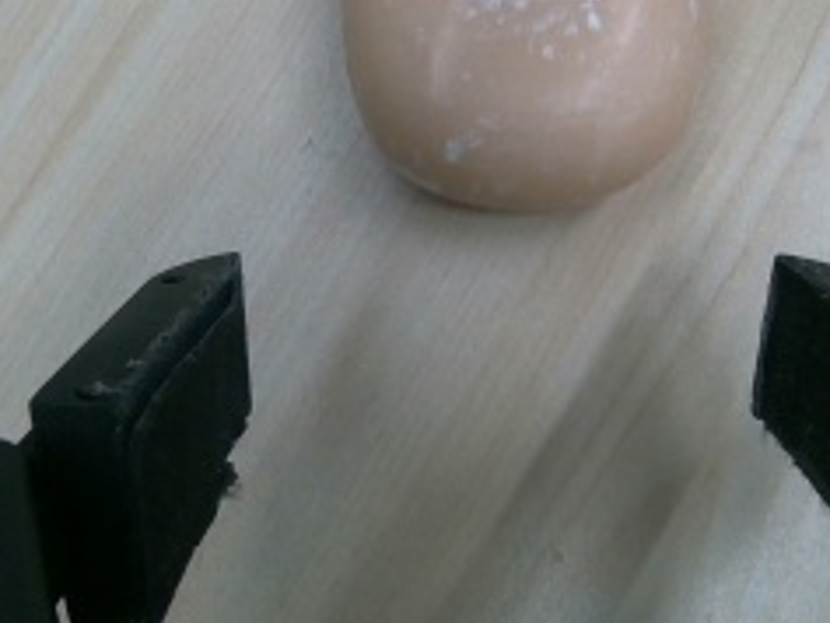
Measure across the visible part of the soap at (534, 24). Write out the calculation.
True size ≈ 5.3 cm
Opposite edges: (344, 24), (705, 24)
Size in pixels = 705 - 344 = 361 px
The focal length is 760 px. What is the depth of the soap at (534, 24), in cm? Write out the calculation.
Distance from the camera = focal length · true size / size in pixels = 760 · 5.3 / 361 = 11.2 cm
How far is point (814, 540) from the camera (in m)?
0.118
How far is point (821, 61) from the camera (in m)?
0.130
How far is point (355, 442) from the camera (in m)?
0.124
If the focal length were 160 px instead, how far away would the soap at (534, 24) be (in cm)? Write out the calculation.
Distance from the camera = focal length · true size / size in pixels = 160 · 5.3 / 361 = 2.3 cm
